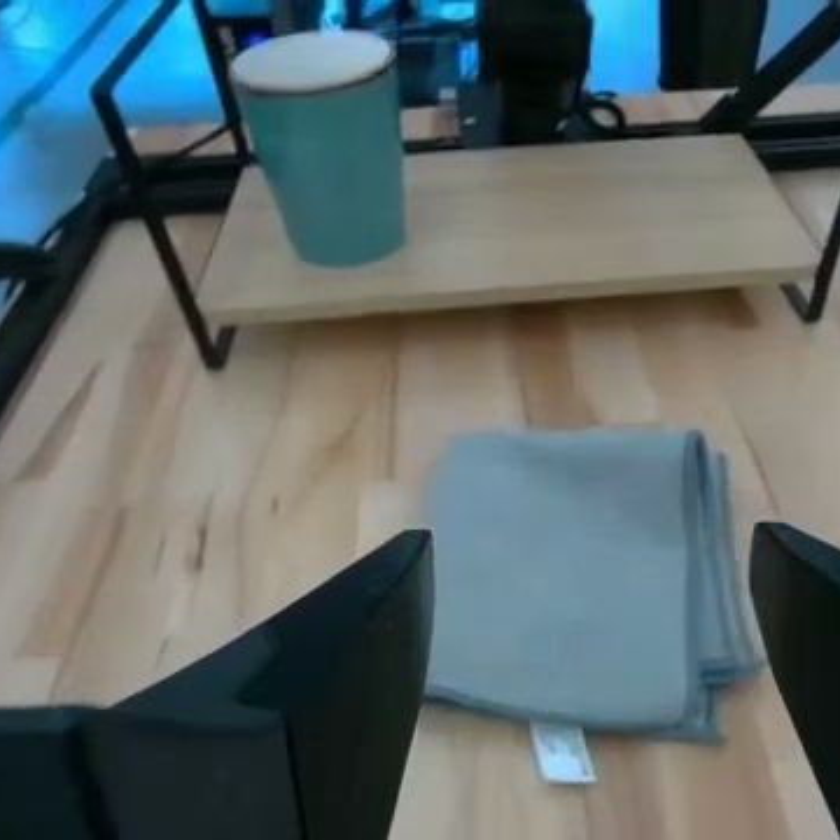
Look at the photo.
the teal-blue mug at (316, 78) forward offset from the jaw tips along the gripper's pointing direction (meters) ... 0.353
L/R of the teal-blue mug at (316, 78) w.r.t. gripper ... left
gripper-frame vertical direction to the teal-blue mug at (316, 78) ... up
